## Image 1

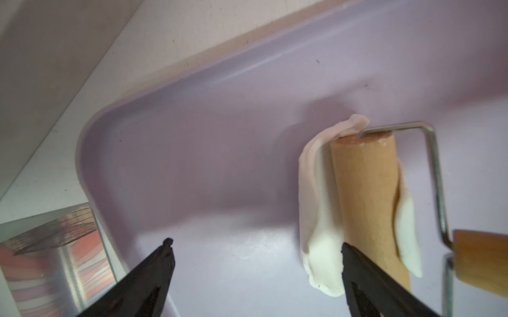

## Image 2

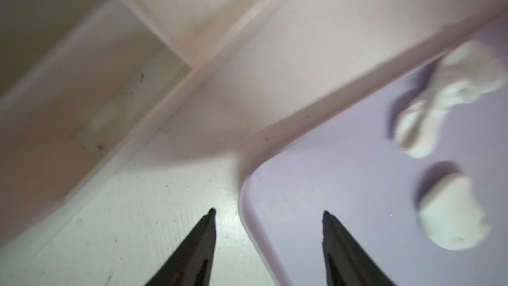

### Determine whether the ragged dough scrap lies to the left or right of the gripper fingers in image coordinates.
right

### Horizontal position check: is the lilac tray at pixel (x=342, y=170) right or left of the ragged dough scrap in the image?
left

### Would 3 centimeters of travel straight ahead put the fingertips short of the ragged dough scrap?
Yes.

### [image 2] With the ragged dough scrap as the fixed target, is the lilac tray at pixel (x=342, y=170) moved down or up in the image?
down

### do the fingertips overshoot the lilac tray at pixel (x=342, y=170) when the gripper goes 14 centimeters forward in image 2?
Yes.

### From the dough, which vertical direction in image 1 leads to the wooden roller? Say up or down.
up

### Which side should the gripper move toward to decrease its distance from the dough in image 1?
right

